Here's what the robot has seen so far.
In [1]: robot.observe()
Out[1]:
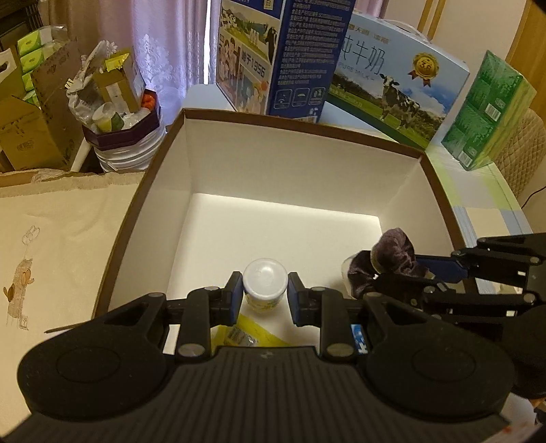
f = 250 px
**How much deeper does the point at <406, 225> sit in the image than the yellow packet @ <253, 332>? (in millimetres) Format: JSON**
{"result_mm": 40}

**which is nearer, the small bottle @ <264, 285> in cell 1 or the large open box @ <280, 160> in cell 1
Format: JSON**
{"result": "small bottle"}

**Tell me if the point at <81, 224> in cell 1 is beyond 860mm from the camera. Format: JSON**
{"result": false}

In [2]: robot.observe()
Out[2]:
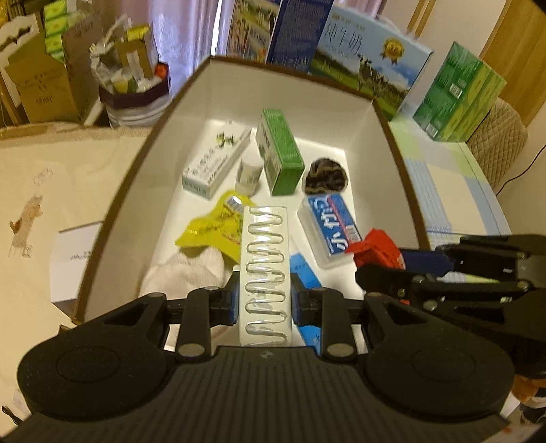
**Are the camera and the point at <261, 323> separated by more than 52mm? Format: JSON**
{"result": true}

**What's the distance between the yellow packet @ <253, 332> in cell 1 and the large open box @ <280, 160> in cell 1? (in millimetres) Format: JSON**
{"result_mm": 165}

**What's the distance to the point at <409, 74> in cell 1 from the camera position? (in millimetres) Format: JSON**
{"result_mm": 334}

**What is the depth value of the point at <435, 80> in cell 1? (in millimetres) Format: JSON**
{"result_mm": 310}

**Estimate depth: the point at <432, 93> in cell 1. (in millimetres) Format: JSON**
{"result_mm": 328}

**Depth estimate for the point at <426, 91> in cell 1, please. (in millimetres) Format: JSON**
{"result_mm": 334}

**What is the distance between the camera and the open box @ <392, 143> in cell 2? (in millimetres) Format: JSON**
{"result_mm": 267}

